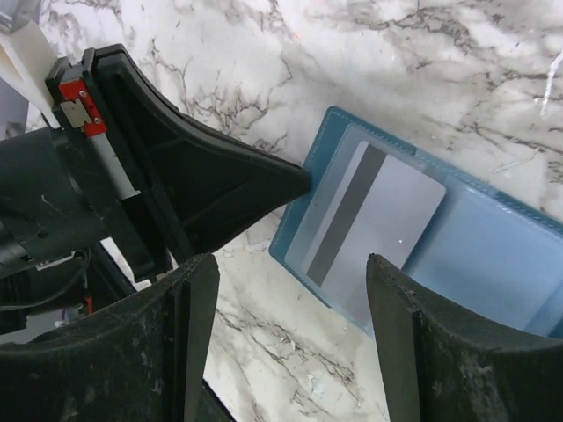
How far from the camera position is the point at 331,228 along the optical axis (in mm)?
228

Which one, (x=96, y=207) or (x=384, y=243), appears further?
(x=384, y=243)

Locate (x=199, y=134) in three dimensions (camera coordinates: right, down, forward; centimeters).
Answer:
(-3.8, -3.5, 18.0)

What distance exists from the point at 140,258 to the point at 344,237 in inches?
4.39

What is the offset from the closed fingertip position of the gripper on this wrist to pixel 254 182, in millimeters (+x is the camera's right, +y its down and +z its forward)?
(-18, -35, 59)

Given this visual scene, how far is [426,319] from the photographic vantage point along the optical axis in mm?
80

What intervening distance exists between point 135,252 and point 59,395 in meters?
0.121

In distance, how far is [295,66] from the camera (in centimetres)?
23.5

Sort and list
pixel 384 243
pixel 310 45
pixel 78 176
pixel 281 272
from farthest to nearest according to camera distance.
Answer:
pixel 281 272, pixel 310 45, pixel 384 243, pixel 78 176

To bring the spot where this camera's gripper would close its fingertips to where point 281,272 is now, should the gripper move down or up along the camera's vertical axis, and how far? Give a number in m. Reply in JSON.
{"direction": "down", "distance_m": 0.022}

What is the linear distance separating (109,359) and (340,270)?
0.560 ft

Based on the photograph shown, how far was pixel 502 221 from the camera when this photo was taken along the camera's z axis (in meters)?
0.167

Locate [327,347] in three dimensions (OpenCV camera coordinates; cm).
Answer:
(2.9, 8.6, 23.8)

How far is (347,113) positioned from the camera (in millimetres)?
214

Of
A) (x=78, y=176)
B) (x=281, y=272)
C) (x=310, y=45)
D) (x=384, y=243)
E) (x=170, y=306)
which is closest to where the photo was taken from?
(x=170, y=306)

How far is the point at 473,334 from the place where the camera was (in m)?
0.067

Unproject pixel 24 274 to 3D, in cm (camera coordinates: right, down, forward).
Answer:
(-25.1, 6.3, 38.5)

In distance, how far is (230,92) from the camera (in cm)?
27.3

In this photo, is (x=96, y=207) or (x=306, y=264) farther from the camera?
(x=306, y=264)

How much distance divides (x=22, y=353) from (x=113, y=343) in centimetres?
2.3

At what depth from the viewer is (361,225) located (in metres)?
0.215

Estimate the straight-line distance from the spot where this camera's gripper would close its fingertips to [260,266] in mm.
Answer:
124

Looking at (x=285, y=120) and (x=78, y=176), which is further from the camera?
(x=285, y=120)

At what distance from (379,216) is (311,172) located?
51 mm

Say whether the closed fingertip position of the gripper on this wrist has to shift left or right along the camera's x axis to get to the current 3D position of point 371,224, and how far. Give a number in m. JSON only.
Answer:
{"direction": "right", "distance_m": 0.047}

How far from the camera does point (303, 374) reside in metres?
0.253

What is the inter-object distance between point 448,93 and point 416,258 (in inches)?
3.29
